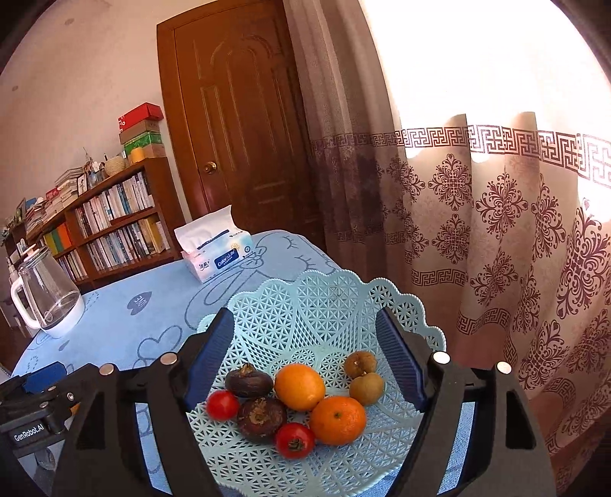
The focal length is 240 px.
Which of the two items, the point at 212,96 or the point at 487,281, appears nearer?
the point at 487,281

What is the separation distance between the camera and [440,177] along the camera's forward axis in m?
0.50

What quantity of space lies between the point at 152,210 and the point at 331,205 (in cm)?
92.7

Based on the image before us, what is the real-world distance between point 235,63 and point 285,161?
0.69 meters

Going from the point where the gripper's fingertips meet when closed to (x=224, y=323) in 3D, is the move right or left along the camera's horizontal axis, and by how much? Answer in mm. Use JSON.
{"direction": "left", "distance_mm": 38}

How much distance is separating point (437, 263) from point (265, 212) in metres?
1.00

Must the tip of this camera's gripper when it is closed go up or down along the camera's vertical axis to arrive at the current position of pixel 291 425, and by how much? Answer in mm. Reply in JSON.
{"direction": "down", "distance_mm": 84}

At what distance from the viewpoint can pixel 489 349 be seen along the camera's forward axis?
0.41 meters

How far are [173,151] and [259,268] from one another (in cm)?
118.9

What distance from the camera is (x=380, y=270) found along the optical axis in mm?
1013

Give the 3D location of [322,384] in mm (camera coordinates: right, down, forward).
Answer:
(15, 101, 157)

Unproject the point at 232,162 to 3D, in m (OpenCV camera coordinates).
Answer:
(-0.396, -0.496, 1.221)

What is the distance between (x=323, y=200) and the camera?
3.568ft

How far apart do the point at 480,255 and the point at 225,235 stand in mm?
492

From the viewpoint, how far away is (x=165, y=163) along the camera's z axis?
1118 millimetres

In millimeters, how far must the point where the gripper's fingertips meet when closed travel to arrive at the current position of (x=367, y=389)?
82

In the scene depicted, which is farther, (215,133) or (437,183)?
(215,133)

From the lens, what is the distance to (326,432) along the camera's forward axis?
118 mm

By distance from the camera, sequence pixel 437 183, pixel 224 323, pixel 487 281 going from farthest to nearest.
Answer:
1. pixel 437 183
2. pixel 487 281
3. pixel 224 323

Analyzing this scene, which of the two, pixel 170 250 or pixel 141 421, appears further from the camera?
pixel 170 250

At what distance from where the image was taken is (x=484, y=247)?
1.126 ft

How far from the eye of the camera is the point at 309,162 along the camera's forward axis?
49.74 inches

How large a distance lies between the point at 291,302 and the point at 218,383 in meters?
0.12

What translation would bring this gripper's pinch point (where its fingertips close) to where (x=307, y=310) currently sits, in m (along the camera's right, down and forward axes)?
(0.004, 0.027, 0.116)

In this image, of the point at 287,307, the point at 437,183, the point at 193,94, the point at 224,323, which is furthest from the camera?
the point at 193,94

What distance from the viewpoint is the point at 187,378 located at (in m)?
0.07
